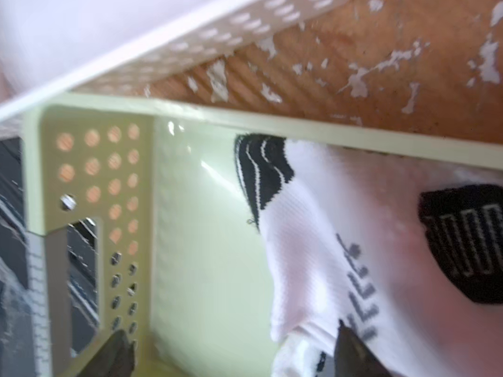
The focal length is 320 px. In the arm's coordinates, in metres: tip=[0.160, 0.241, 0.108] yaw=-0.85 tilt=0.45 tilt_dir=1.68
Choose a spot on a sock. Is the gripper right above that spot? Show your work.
Sock: pixel (423, 251)
Going straight down, the gripper lands at: (275, 268)
Offset right in the image ~ 0.054 m
Offset up in the image ~ 0.019 m
Image right, in the arm's axes = (cos(yaw), sin(yaw)) = (cos(-0.85), sin(-0.85)) = (0.660, -0.751)
Image up, in the arm's axes = (-sin(yaw), cos(yaw)) = (0.751, 0.660)
Move = offset right * image right + offset up * image up = 0.054 * (0.660, -0.751) + 0.019 * (0.751, 0.660) = (0.050, -0.028) m
Goal = tip + move = (0.160, 0.241) + (0.050, -0.028) = (0.210, 0.213) m
Length of the move = sqrt(0.050**2 + (-0.028)**2) = 0.057 m
Lined up (within 0.02 m)? 0.057 >= 0.02, so no
